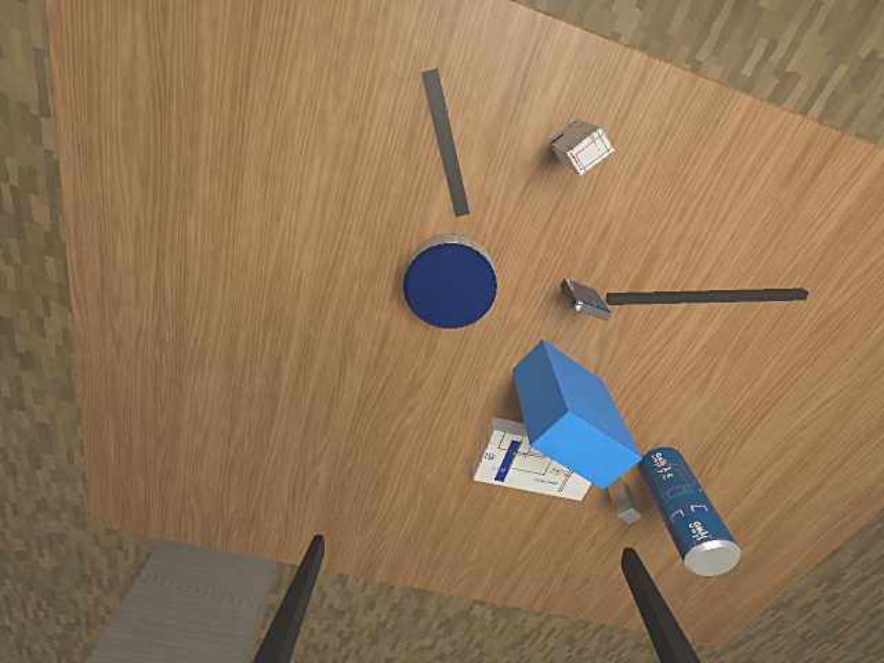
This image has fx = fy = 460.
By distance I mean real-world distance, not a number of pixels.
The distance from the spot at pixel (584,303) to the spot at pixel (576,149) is 13.3 centimeters.
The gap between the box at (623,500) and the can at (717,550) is 2.3 centimeters.
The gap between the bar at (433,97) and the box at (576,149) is 7.6 centimeters.
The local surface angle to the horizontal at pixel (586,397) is 90°.
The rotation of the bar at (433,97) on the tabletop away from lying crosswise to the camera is 76°.
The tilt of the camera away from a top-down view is 30°.
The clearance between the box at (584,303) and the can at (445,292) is 6.5 centimeters.
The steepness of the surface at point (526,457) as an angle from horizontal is 0°.
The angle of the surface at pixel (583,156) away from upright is 90°.
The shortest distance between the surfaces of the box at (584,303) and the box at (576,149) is 10.9 centimeters.
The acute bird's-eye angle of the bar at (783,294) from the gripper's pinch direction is 3°.
